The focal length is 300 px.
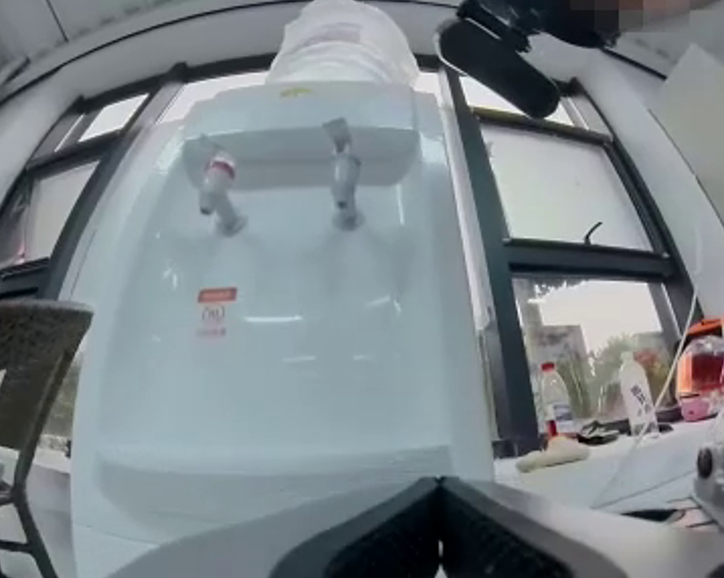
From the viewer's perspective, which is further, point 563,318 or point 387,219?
point 563,318

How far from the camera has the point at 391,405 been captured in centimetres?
18.9

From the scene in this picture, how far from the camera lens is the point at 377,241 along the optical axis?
0.859 feet

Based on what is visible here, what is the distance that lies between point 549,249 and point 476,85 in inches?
47.24

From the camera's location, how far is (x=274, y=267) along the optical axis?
256mm

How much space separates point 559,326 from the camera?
901 mm

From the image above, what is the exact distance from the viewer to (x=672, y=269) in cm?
90.4

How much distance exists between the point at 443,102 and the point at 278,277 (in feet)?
5.28

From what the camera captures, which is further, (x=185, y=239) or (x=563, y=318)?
(x=563, y=318)

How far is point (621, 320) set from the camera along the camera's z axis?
2.962ft

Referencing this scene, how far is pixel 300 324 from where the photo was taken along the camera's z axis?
22.9cm

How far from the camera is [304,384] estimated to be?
205 millimetres

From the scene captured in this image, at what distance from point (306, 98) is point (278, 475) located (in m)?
0.35

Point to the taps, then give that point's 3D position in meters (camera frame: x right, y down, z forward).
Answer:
(215, 184), at (-0.120, -0.085, 0.244)

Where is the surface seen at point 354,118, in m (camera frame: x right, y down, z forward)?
(-0.012, -0.170, 0.294)

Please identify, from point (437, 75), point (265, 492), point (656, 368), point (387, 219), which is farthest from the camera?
point (437, 75)

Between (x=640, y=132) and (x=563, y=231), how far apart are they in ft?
2.80

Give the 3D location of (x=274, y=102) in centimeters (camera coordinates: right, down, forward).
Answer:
(-10.1, -20.3, 31.8)
